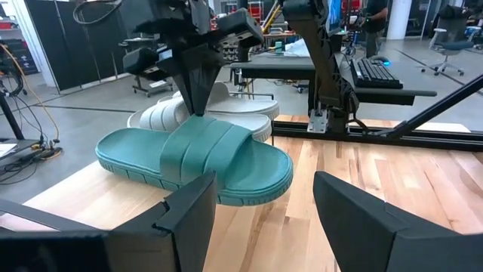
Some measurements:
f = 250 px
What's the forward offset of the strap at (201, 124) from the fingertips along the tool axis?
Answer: 17.9 centimeters.
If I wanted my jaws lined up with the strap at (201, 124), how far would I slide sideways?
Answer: Left by 6.0 centimeters.
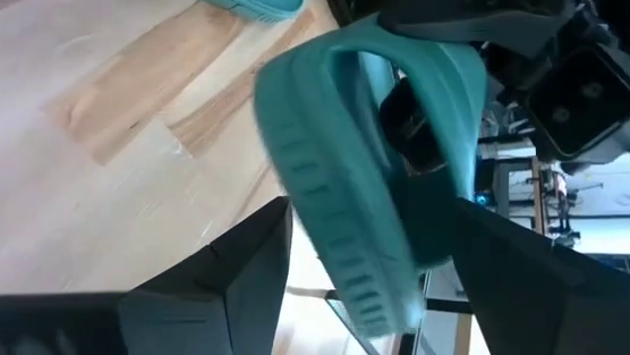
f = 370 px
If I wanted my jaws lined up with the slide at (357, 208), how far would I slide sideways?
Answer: Left by 0.7 centimeters.
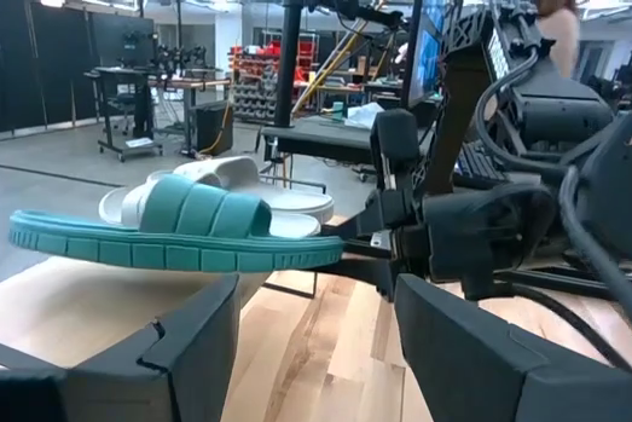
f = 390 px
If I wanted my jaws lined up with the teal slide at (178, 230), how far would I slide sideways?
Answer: Left by 8.4 centimeters.
